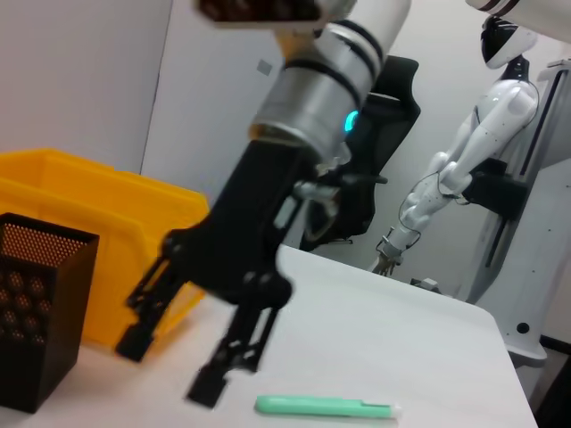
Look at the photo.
1. camera to point (299, 377) distance pls
about 49.4 cm
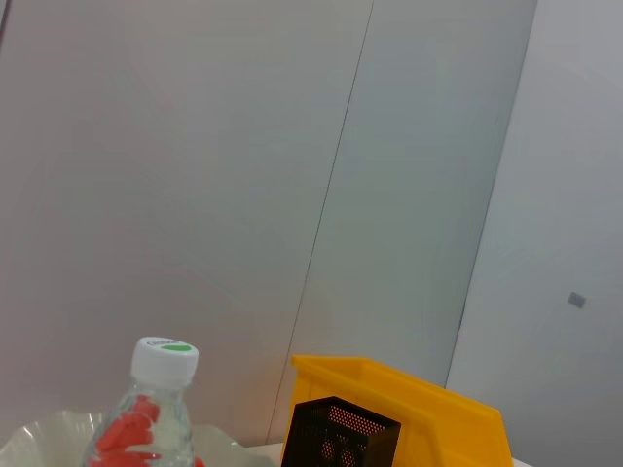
2. camera to point (49, 361) distance pls
about 49.6 cm
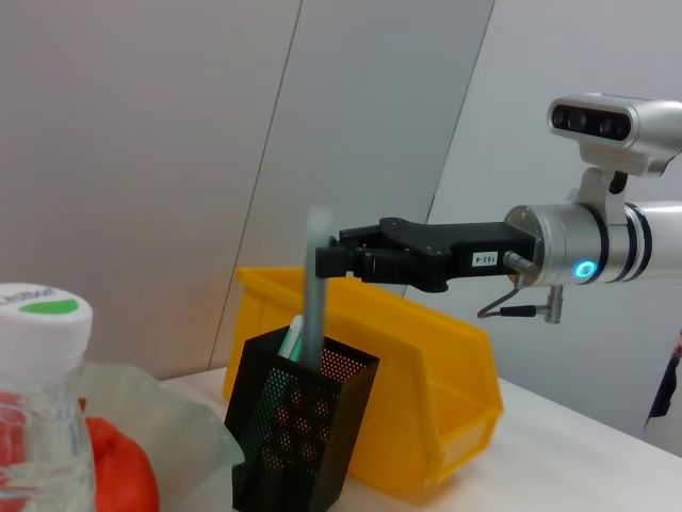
3. camera to point (443, 202) distance pls
about 99.1 cm
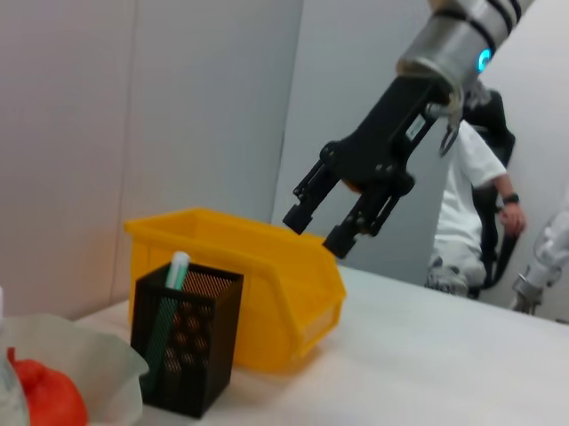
4. camera to point (88, 248) distance pls
about 60.4 cm
